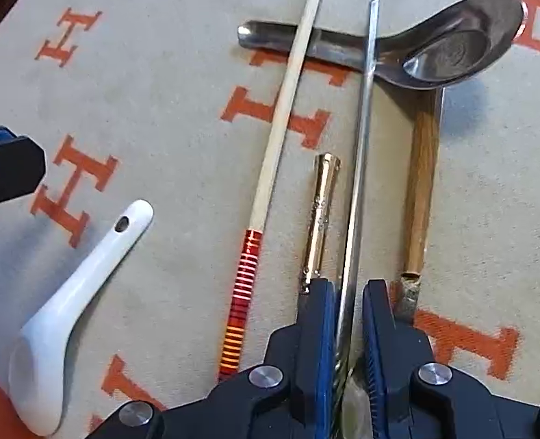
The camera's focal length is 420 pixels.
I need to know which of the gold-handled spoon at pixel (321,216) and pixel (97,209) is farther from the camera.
pixel (97,209)

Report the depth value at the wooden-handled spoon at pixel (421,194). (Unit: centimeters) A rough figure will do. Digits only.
13

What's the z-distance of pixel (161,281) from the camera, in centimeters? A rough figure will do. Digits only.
16

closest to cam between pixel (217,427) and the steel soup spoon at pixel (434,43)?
pixel (217,427)

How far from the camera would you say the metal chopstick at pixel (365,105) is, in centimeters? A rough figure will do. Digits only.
15

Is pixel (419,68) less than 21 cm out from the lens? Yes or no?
yes

